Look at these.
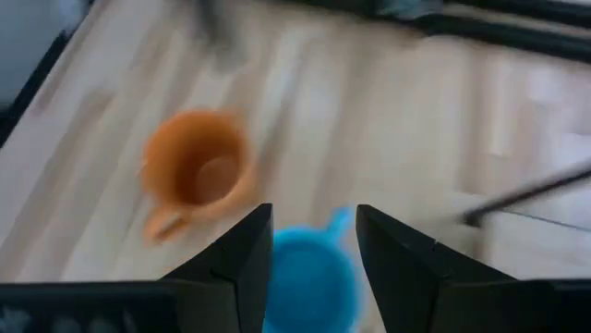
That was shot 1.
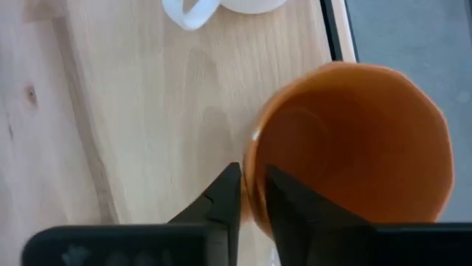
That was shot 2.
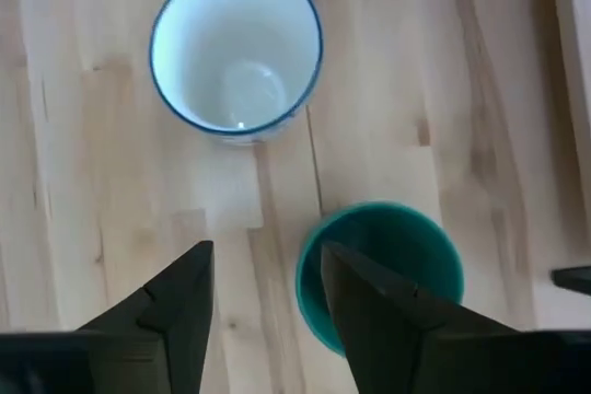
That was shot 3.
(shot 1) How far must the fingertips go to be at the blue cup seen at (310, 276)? 20 cm.
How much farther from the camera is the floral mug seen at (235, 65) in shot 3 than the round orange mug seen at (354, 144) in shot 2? 13 cm.
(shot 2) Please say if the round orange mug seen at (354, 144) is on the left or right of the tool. Right.
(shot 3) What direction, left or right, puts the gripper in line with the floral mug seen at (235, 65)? Left.
